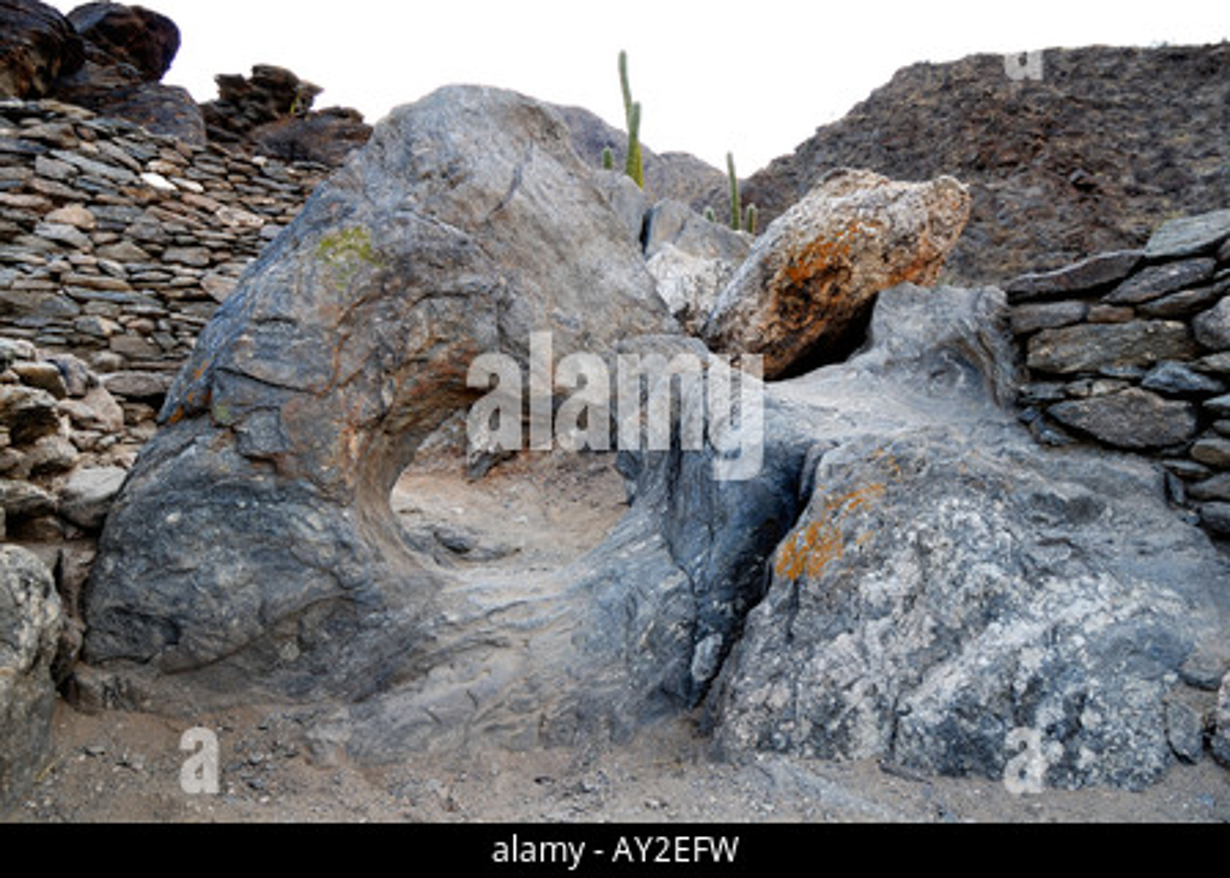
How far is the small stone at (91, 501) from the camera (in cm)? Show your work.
Endpoints: (57, 489), (121, 489)
Physical span ~ 29.7 cm
Span in the image = 121 - 57 = 64 px
Focal length ~ 660 px
Distance from the camera = focal length * physical span / span in the image = 660 * 29.7 / 64 = 306.3 cm
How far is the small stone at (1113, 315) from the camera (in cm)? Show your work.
Endpoints: (1087, 313), (1134, 313)
Physical span ~ 24.8 cm
Span in the image = 1134 - 1087 = 47 px
Distance from the camera = focal length * physical span / span in the image = 660 * 24.8 / 47 = 348.3 cm
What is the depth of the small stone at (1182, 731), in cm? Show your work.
Endpoints: (1183, 700), (1186, 763)
Physical span ~ 21.3 cm
Span in the image = sqrt((1186 - 1183)**2 + (763 - 700)**2) = 63 px
Distance from the camera = focal length * physical span / span in the image = 660 * 21.3 / 63 = 223.1 cm
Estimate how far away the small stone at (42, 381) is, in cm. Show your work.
Endpoints: (10, 367), (66, 391)
Physical span ~ 32.0 cm
Span in the image = sqrt((66 - 10)**2 + (391 - 367)**2) = 61 px
Distance from the camera = focal length * physical span / span in the image = 660 * 32.0 / 61 = 346.2 cm
